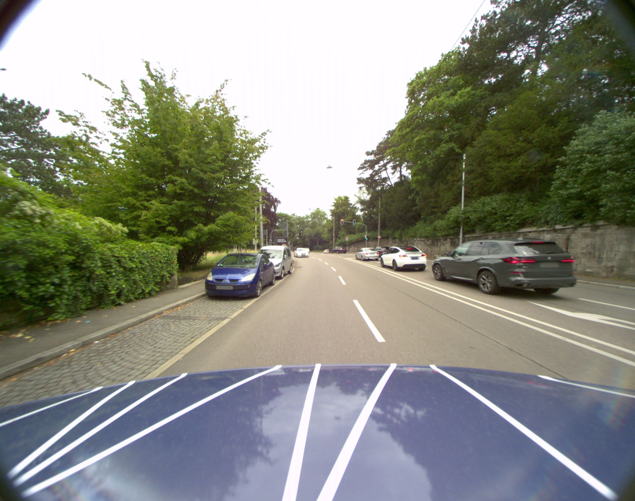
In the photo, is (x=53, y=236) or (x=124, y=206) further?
(x=124, y=206)

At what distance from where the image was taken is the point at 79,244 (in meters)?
4.56

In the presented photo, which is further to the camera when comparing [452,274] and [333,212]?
[333,212]

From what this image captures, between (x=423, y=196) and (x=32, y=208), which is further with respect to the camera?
(x=423, y=196)

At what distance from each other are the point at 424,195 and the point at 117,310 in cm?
2665

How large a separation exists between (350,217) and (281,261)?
46.4m

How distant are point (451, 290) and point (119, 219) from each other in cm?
1334

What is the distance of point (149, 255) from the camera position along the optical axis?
6.59 m

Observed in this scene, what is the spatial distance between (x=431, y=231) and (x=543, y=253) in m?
18.5

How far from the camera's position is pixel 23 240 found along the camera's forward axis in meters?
3.74

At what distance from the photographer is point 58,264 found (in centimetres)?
434

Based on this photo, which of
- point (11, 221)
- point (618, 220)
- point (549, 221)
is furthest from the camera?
point (549, 221)

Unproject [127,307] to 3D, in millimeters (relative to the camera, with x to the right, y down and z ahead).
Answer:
(-5030, 1442, 5868)

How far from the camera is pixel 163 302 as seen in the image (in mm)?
6548

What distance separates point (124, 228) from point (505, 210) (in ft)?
67.1

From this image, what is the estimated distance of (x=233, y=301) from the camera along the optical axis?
21.9ft

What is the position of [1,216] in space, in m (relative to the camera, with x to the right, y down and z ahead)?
(-5.77, -0.66, 4.05)

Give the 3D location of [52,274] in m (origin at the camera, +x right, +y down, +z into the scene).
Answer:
(-5.12, 0.42, 4.28)

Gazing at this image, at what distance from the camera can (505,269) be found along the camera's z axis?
639 centimetres

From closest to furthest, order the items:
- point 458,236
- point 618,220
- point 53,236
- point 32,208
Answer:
point 32,208 < point 53,236 < point 618,220 < point 458,236

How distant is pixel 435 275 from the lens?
1026cm

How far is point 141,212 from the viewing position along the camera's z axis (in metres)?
9.56

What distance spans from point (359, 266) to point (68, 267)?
1792 cm
